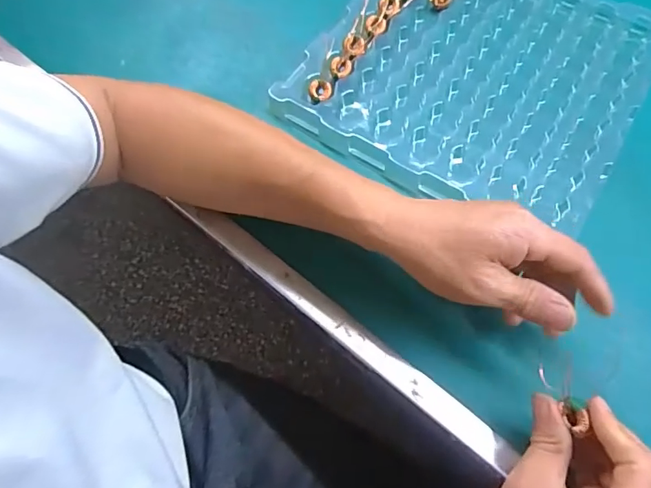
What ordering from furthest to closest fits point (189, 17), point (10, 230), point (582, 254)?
1. point (189, 17)
2. point (10, 230)
3. point (582, 254)

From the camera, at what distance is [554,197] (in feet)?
1.21

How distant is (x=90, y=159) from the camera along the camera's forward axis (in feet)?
1.04

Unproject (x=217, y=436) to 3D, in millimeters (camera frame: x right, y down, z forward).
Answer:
(-87, 157, 426)

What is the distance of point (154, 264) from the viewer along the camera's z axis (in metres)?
1.17

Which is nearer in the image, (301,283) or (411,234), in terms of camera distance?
(411,234)

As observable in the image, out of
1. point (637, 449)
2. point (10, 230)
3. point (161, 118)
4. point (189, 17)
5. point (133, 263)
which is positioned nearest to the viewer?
point (637, 449)

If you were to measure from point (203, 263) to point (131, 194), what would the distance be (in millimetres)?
261

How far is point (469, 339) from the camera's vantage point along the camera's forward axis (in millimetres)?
349

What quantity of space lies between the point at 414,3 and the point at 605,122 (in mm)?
219

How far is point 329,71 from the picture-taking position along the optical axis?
0.43 metres

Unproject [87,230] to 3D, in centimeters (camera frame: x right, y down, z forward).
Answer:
(-55.4, -4.0, 120.5)

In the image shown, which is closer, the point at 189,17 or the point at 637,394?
the point at 637,394

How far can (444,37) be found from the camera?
44.7 cm

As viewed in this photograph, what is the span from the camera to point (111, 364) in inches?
14.71

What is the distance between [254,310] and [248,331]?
45 millimetres

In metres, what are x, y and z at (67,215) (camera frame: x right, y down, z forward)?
(-0.603, -0.076, 1.210)

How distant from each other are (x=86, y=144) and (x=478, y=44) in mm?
344

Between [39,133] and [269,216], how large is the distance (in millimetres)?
149

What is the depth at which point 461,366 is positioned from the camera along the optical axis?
1.129ft

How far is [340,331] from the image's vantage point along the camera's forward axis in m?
0.36

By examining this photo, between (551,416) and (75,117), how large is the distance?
13.54 inches

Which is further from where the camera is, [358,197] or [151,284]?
[151,284]
